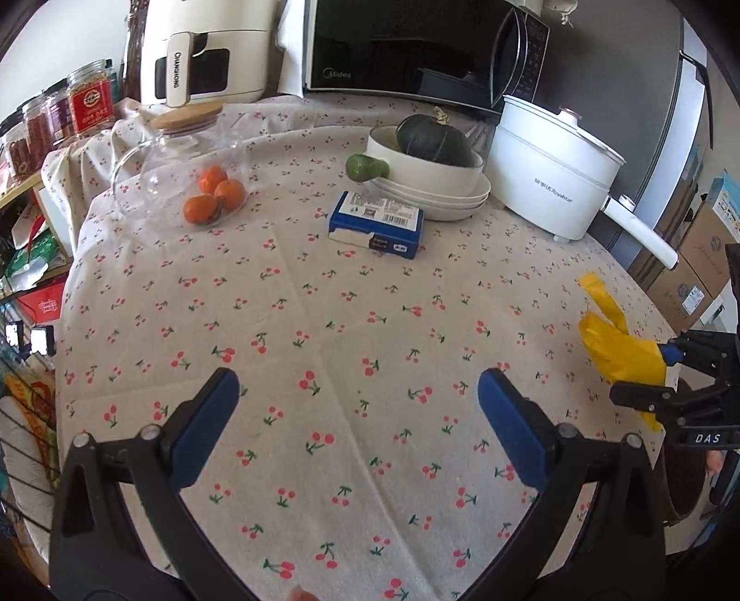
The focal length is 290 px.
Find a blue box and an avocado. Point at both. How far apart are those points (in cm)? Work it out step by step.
Blue box: at (377, 224), depth ≈ 26.0 cm
Avocado: at (365, 167), depth ≈ 25.3 cm
Gap in the image plane ≈ 5.7 cm
Depth gap = 26.0 - 25.3 = 0.7 cm
Total distance = sqrt(gap in the image plane^2 + depth gap^2) = sqrt(5.7^2 + 0.7^2) = 5.7 cm
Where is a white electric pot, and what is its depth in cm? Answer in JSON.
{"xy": [555, 170], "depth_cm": 28.2}
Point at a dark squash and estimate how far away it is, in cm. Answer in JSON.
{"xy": [434, 138], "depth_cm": 27.3}
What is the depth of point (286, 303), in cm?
21.3
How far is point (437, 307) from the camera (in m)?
0.230
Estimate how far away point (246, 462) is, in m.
0.132
